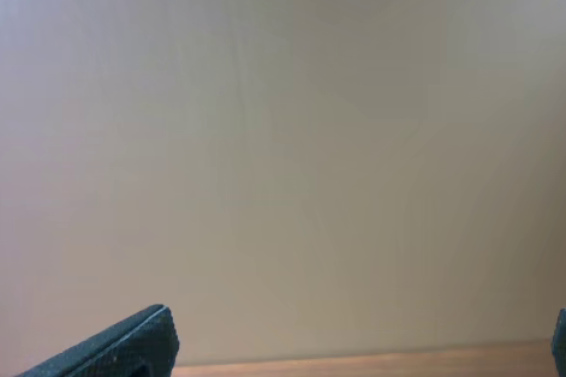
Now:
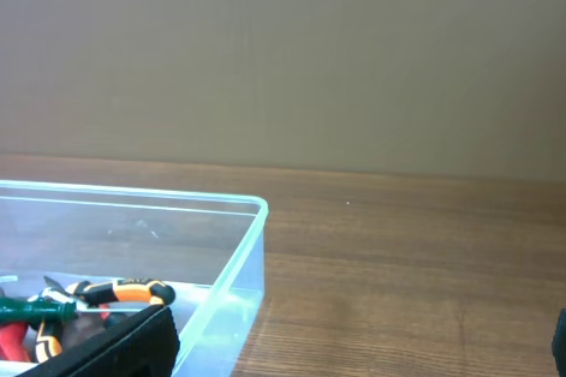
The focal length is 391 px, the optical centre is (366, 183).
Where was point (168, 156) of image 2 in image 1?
[189, 368]
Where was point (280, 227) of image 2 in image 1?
out of view
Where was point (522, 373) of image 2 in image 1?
out of view
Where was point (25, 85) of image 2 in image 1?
[58, 321]
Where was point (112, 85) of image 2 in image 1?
[136, 311]
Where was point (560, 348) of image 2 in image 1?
on the gripper
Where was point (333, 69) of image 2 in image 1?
[333, 274]
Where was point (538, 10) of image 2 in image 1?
[502, 204]
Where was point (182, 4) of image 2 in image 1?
[197, 238]
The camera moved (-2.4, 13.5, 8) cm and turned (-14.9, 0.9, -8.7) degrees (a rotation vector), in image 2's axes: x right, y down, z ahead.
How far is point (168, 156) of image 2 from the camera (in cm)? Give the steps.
In image 1: (189, 368)
Lens distortion: small
Without the rotation = (189, 368) rotated by (14.9, -0.9, 8.7) degrees = (178, 230)
Shift in y = 230 - 156 = 74 px
Pixels from centre = 230 - 183 = 47 px
Depth = (focal length * move down - pixels from centre * move ahead) / shift = (391 * 13.5 - 47 * 8) / 74 = (5278.5 - 376) / 74 = 4902.5 / 74 = 66.2 cm
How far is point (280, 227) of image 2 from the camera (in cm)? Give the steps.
In image 1: out of view, so can't triangulate
Depth by eye ~ 48.0 cm
